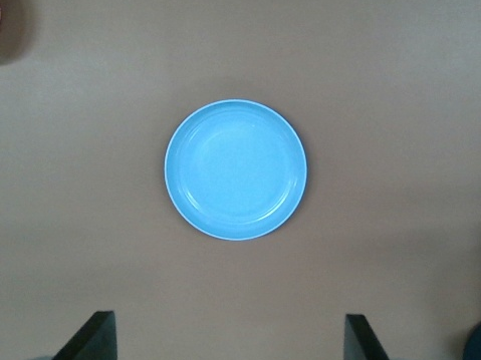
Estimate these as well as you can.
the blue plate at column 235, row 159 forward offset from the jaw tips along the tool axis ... 41 cm
